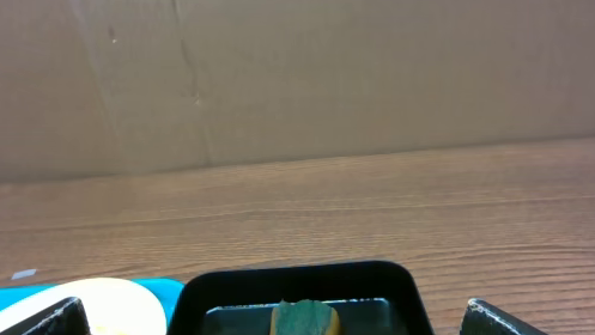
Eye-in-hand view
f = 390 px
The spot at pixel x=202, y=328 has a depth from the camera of 32 cm.
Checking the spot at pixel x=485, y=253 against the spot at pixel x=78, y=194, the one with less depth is the spot at pixel x=485, y=253.
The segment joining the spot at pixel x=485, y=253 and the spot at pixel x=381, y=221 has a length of 11 cm.
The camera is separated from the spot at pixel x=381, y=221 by 46 cm.
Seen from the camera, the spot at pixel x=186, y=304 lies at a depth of 32 cm.
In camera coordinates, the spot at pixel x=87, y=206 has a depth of 56 cm.
